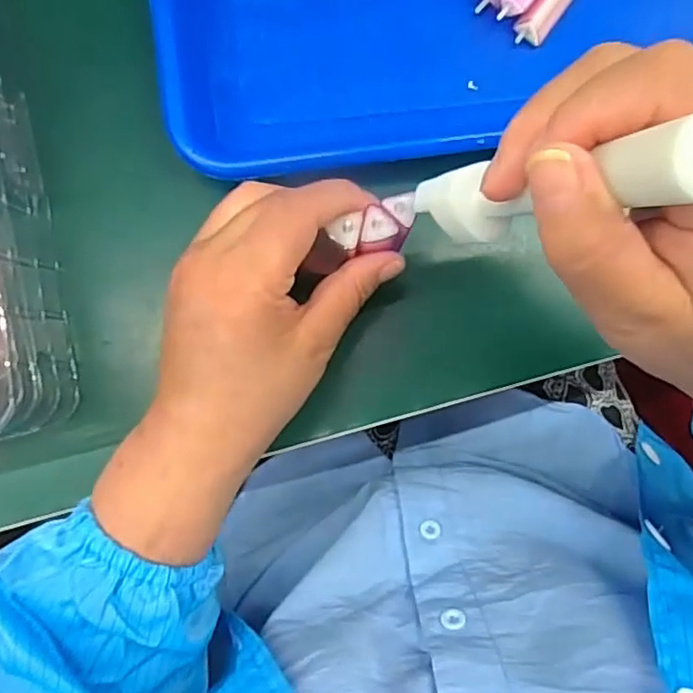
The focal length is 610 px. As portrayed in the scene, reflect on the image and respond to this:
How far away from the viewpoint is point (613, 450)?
17.06 inches

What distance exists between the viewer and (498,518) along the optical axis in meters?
0.370

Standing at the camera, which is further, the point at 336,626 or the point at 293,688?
the point at 336,626

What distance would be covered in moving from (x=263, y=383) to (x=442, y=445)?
0.839 ft

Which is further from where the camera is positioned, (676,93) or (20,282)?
(20,282)

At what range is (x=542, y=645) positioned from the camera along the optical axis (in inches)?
10.49

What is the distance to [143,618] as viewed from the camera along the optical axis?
0.265 m

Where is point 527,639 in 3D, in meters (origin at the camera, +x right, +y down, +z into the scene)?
(0.084, 0.135, 0.272)

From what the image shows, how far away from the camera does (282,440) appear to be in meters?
0.315

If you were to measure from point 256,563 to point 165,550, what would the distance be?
175 millimetres

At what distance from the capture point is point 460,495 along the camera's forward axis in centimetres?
38.2

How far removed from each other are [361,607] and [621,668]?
13.7 cm

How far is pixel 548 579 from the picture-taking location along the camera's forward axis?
0.312 meters

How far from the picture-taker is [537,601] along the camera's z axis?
11.60 inches

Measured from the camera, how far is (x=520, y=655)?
26.5 cm

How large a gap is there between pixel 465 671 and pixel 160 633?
0.133m

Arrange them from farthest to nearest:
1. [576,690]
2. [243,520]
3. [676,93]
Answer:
[243,520] → [576,690] → [676,93]

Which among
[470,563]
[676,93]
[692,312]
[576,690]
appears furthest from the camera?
[470,563]

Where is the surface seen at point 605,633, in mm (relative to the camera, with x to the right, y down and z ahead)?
(115, 127, 258)

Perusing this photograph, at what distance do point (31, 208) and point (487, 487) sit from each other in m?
0.297

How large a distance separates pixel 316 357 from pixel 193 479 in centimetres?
7.2

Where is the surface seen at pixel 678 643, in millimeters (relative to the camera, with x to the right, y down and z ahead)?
(136, 121, 236)
